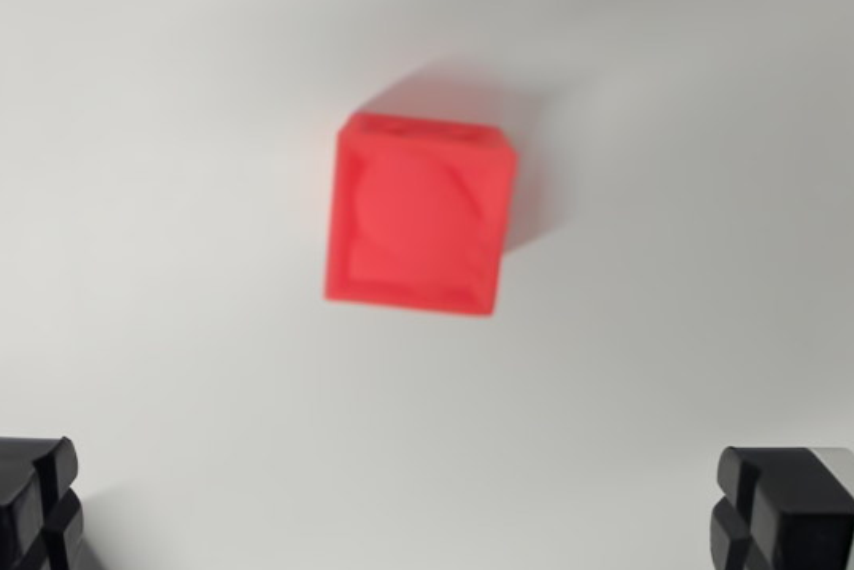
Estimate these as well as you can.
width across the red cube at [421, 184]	2.1 inches
